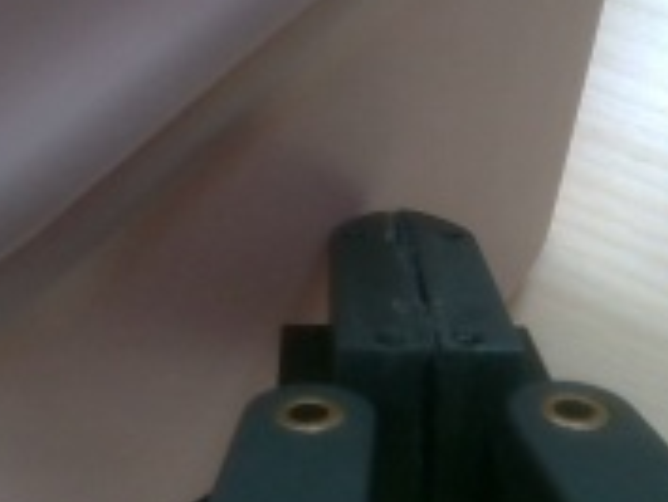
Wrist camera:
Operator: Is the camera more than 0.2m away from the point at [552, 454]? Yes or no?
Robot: no
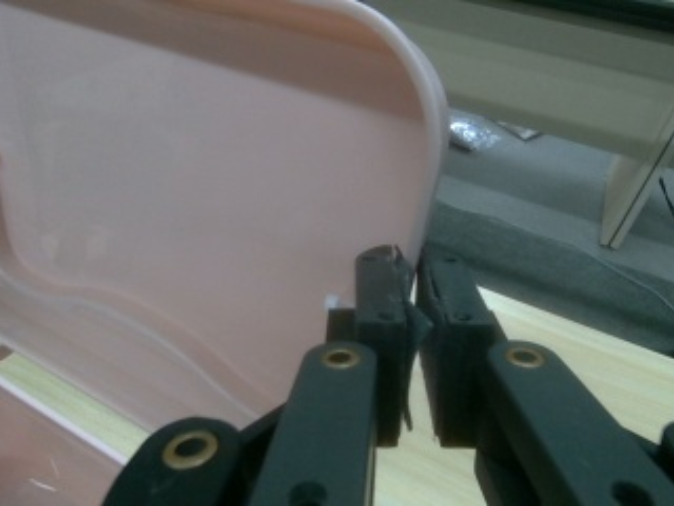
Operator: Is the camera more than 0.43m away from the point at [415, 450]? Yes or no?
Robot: no
